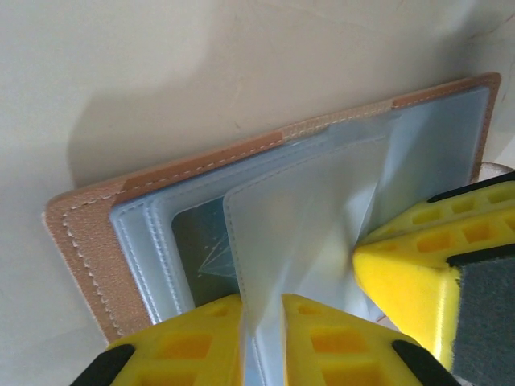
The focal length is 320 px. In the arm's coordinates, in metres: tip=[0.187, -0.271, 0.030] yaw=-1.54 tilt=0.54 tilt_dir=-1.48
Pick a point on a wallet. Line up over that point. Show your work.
Wallet: pixel (260, 217)
Where the gripper would land: (252, 297)
Offset right in the picture ≈ 0.005 m
Offset up in the picture ≈ 0.027 m
Picture right, in the arm's axes = (cos(yaw), sin(yaw)) = (cos(-1.54), sin(-1.54)) = (0.031, -1.000)
Picture up, in the arm's axes = (-sin(yaw), cos(yaw)) = (1.000, 0.031)
Move = offset right × picture right + offset up × picture up = 0.005 × (0.031, -1.000) + 0.027 × (1.000, 0.031) = (0.027, -0.004) m
New position = tip + move = (0.187, -0.271) + (0.027, -0.004) = (0.214, -0.275) m
Length of the move = √(0.027² + (-0.004)²) = 0.027 m
Lined up before moving (within 0.02 m)? 0.027 ≥ 0.02, so no
